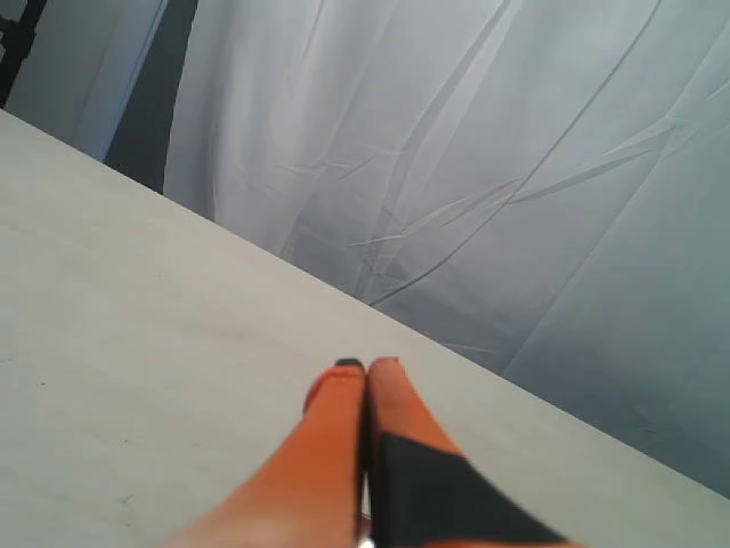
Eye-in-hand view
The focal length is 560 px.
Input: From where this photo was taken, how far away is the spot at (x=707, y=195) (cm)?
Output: 81.0 centimeters
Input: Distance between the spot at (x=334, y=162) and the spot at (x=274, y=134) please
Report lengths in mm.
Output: 95 millimeters
